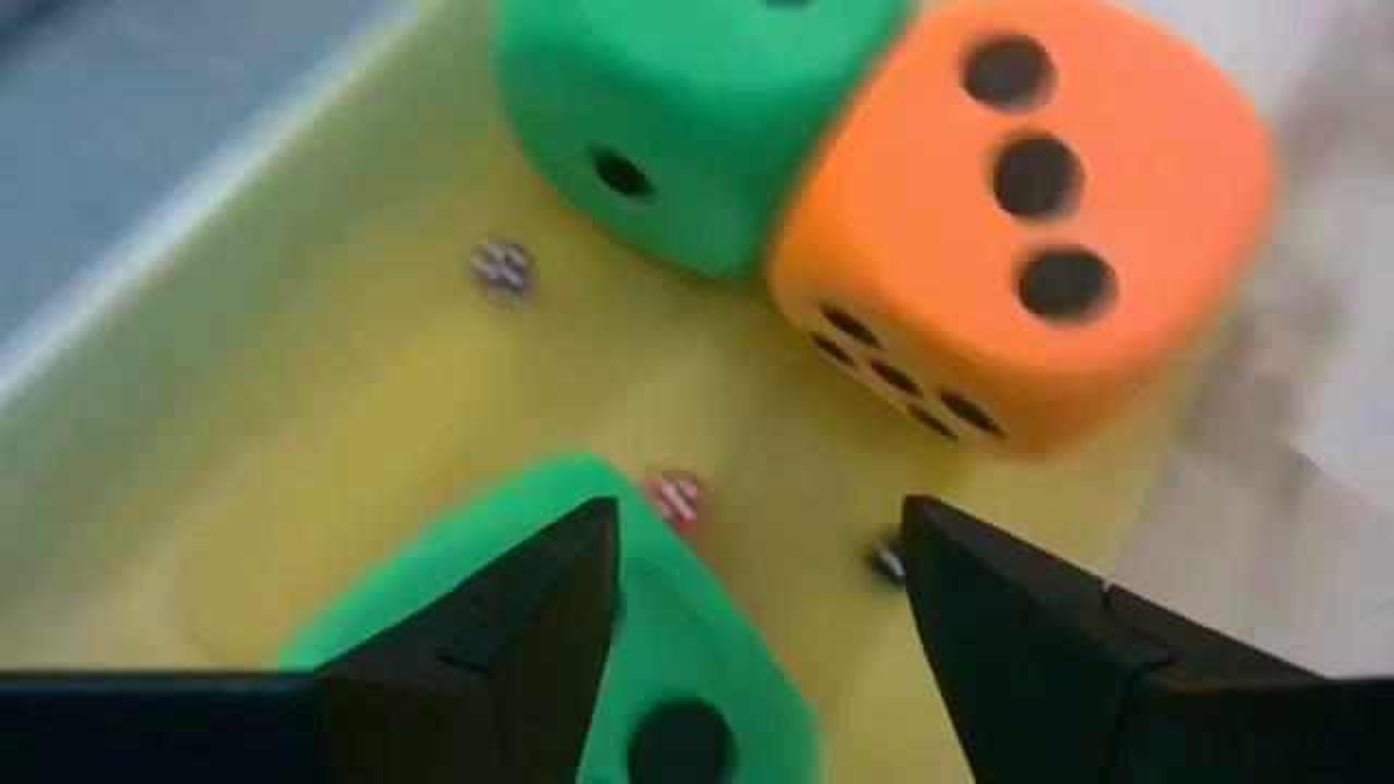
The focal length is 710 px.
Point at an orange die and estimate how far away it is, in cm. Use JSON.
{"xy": [1024, 207], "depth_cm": 13.6}
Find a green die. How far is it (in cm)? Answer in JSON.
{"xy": [680, 632], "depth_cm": 11.7}
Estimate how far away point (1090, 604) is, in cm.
7.0
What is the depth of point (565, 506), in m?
0.122
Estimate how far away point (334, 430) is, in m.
0.198
